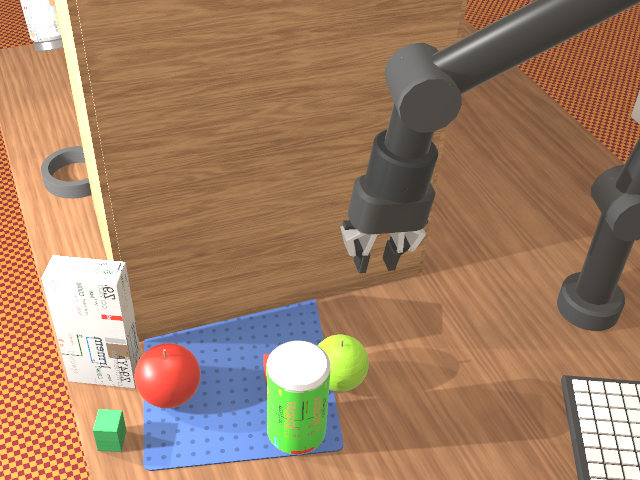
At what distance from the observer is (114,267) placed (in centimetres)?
88.9

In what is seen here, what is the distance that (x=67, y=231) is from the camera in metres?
1.181

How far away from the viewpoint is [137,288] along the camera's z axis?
0.979m

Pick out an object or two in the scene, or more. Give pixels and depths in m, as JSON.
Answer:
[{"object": "box", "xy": [93, 319], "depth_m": 0.910}, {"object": "jar", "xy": [42, 24], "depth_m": 1.276}]

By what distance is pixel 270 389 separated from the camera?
2.854 feet

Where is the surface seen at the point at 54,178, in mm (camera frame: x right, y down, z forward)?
(-387, -90, 1228)

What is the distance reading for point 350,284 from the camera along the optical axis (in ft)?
3.629

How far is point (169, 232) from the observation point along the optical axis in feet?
3.081

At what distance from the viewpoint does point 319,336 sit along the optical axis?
105.4 cm

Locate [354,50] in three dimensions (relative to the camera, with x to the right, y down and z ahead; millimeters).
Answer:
(35, -194, 864)

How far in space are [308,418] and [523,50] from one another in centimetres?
42.6

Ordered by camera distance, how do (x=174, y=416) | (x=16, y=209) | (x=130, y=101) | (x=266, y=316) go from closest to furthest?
1. (x=130, y=101)
2. (x=174, y=416)
3. (x=266, y=316)
4. (x=16, y=209)

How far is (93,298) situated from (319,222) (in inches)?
11.04

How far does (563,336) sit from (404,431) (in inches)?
10.24

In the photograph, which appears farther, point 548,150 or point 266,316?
point 548,150

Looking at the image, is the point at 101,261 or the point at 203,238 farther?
the point at 203,238

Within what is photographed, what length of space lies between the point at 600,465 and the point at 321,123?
1.570ft

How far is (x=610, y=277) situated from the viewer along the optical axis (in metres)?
1.033
